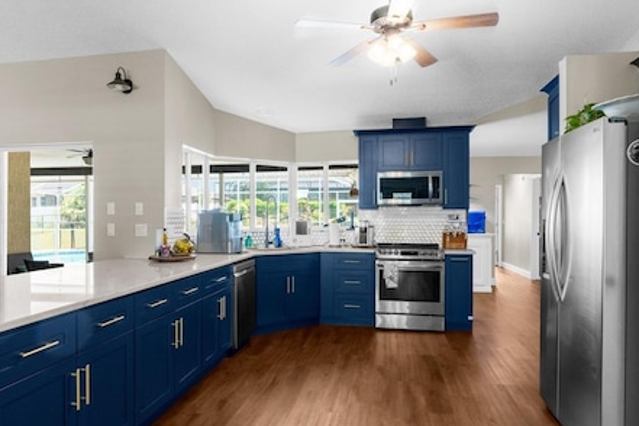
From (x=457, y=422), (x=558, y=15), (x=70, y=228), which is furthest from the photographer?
(x=70, y=228)

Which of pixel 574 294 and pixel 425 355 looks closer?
pixel 574 294

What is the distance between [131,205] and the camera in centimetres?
384

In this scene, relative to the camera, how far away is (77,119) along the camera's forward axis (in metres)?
3.92

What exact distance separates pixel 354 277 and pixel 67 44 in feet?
11.9

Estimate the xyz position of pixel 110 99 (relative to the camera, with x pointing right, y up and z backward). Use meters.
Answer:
(-1.93, 1.04, -3.88)

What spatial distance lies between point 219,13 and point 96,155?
1.77 meters

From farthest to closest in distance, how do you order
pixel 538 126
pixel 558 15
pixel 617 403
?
pixel 538 126 → pixel 558 15 → pixel 617 403

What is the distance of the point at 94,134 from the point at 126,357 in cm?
254

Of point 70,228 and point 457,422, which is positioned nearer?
point 457,422

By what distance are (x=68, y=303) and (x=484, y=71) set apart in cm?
413

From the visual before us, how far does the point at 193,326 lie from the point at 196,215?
1.94 metres

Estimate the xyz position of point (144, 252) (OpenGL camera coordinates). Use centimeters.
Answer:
(-162, -37, -383)

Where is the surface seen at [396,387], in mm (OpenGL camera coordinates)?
(561, -1287, -3086)

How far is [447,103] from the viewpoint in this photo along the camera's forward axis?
522cm

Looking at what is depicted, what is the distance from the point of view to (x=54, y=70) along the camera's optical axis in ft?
12.9

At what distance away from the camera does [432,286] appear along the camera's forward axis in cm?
467

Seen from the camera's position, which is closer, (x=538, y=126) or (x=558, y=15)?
(x=558, y=15)

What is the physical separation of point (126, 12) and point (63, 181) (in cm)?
187

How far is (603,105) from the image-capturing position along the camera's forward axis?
2.39 meters

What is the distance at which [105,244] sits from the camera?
3.90 meters

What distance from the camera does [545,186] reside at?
9.09 ft

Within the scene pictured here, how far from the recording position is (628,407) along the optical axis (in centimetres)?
203
